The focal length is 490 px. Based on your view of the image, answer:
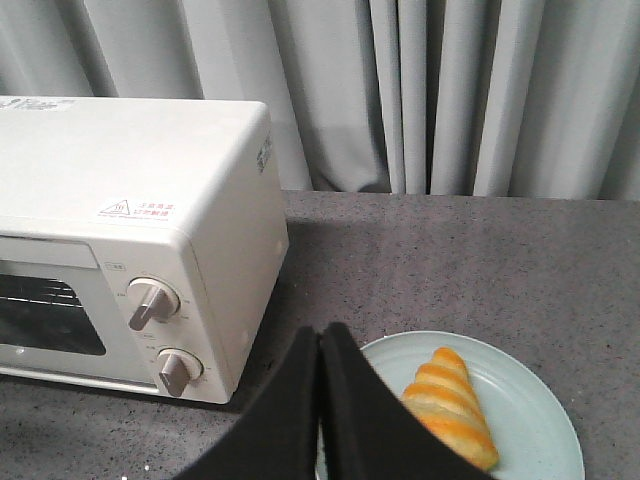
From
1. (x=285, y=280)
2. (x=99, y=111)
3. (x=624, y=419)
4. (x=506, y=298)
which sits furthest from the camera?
(x=285, y=280)

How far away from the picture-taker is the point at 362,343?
18.82 inches

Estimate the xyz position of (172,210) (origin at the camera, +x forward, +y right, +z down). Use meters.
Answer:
(0.329, -0.102, -0.013)

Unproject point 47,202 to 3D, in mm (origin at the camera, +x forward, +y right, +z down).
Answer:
(351, -196, -19)

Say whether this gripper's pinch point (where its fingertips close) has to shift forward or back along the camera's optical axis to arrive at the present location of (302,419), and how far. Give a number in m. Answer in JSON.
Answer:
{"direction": "back", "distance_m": 0.042}

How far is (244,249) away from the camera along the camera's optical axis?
0.41m

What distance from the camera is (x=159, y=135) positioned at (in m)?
0.42

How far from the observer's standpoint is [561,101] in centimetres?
60.2

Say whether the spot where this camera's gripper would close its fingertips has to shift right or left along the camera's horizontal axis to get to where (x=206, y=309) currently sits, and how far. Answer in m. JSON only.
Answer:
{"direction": "left", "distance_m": 0.082}

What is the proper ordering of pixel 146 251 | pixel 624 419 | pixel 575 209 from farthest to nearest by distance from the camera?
1. pixel 575 209
2. pixel 624 419
3. pixel 146 251

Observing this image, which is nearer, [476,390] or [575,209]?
[476,390]

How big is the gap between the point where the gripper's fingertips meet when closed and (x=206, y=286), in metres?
0.23

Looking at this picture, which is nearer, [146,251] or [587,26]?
[146,251]

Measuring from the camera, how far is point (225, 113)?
444 mm

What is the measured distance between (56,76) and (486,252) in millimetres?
598

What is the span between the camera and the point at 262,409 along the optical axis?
0.256 feet

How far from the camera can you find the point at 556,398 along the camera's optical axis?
16.38 inches

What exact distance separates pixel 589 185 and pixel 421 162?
22.1cm

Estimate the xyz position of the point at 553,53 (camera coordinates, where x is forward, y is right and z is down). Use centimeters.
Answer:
(57.3, 26.6, -20.4)

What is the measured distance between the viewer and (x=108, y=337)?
38.7 centimetres

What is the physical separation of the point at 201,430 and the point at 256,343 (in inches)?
3.80

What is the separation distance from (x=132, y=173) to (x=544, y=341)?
392 millimetres

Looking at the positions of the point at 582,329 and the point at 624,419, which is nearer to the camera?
the point at 624,419

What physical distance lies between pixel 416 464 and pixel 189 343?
0.32 metres

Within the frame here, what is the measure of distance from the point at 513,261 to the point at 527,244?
36 mm

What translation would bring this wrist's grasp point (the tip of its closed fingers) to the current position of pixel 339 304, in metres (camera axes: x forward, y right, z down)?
(0.404, 0.016, 0.048)

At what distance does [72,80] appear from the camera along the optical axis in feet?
2.20
